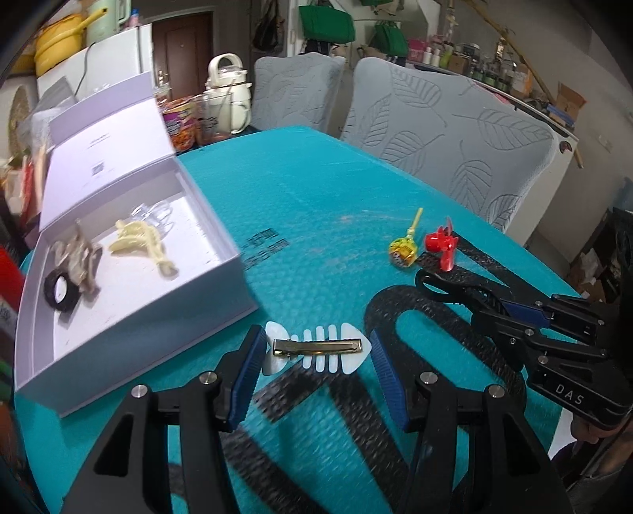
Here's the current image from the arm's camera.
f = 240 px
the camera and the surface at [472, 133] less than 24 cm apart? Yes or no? No.
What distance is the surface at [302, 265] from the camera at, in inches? 8.3 in.
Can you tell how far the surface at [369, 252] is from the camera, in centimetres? 22.6 cm.
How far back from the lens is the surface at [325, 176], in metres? 0.312 m.
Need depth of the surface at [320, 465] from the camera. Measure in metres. 0.108 m.
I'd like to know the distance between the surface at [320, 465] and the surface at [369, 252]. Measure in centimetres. 18.3 cm.
